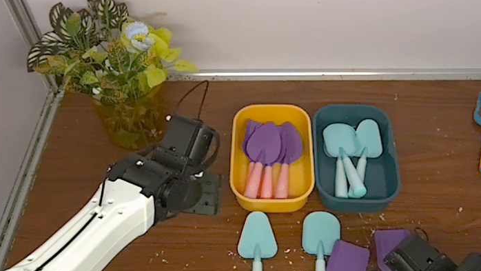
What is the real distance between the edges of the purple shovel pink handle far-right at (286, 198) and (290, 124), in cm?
18.1
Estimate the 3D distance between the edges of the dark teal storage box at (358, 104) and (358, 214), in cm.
23.9
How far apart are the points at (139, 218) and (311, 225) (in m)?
0.47
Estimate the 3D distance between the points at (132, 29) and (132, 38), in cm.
2.5
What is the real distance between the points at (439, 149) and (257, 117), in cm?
40.3
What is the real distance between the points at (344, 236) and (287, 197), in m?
0.13
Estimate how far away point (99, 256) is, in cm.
51.3
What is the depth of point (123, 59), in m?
0.99
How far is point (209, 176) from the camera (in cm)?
77.4
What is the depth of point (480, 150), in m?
1.07
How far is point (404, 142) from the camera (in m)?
1.11
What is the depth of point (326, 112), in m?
1.07
